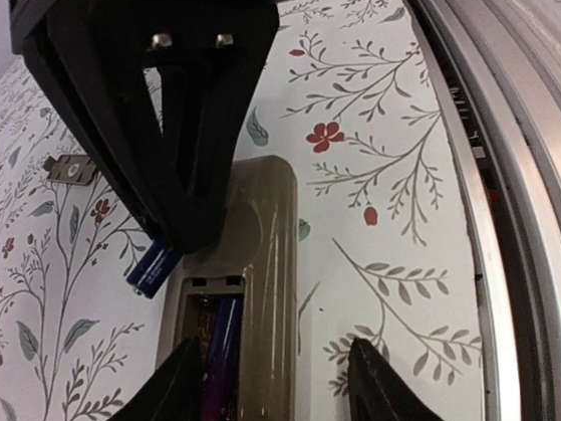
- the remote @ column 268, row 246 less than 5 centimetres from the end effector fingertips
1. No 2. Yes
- 2. Yes
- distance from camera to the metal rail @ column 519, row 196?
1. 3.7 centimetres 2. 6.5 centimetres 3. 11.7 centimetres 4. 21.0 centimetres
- 3. 11.7 centimetres
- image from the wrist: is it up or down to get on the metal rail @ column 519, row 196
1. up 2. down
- 1. up
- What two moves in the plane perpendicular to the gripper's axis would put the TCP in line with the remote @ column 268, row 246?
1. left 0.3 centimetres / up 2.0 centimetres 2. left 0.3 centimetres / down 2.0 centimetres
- 1. left 0.3 centimetres / up 2.0 centimetres
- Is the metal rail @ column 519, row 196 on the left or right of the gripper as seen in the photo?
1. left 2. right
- 2. right
